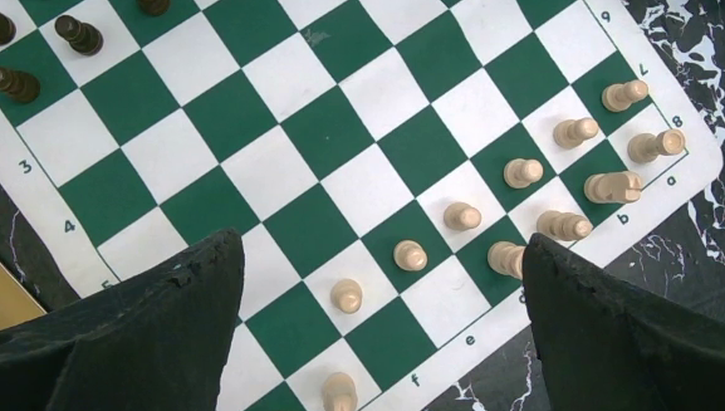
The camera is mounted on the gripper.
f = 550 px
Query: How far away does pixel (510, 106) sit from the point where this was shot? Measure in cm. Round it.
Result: Somewhere near 30 cm.
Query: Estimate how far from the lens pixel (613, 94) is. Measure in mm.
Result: 294 mm from the camera.
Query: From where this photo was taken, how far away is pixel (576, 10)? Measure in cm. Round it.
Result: The depth is 30 cm.
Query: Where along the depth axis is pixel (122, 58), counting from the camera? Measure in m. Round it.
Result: Looks like 0.28 m.
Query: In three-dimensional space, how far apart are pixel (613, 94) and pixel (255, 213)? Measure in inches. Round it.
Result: roughly 8 in
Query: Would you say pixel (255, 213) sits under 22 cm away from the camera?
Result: no
